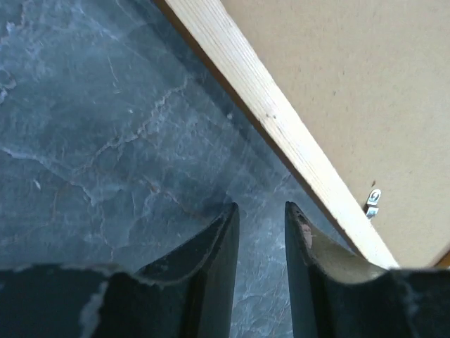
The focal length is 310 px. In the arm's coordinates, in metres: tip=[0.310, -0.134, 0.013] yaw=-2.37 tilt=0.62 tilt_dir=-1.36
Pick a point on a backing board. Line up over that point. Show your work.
Backing board: pixel (410, 91)
Where the gripper would land: (255, 201)
Gap right in the picture ≈ 0.087 m
Gap up in the picture ≈ 0.051 m
Picture right, in the arm's axes = (cos(yaw), sin(yaw)) = (cos(-2.37), sin(-2.37)) = (-0.717, -0.697)
Picture up, in the arm's axes = (-sin(yaw), cos(yaw)) = (0.697, -0.717)
Move = gap right × picture right + gap up × picture up = 0.087 × (-0.717, -0.697) + 0.051 × (0.697, -0.717) = (-0.027, -0.097) m
Goal = tip + move = (0.310, -0.134) + (-0.027, -0.097) = (0.283, -0.231) m
Length of the move = √((-0.027)² + (-0.097)²) = 0.101 m
Lined up before moving (within 0.02 m)? 0.101 ≥ 0.02, so no
